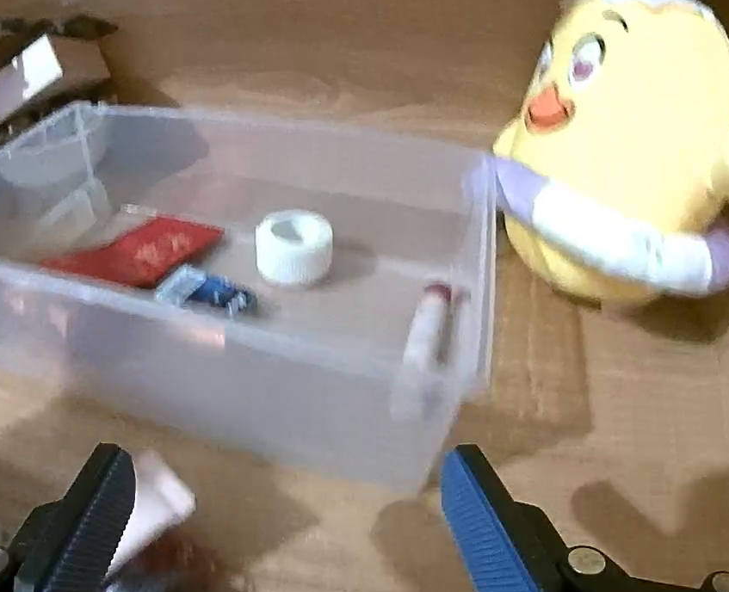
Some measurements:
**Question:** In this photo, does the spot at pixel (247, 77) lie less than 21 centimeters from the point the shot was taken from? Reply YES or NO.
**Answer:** NO

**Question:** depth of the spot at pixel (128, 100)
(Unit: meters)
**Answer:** ~0.375 meters

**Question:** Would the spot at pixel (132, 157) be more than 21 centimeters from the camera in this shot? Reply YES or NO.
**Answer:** YES

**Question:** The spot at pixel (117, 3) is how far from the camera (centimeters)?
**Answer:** ~32.7 centimeters

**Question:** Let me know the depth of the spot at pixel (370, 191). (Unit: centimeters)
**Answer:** ~29.2 centimeters

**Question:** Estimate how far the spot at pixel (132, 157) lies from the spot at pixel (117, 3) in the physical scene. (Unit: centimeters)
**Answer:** ~14.3 centimeters

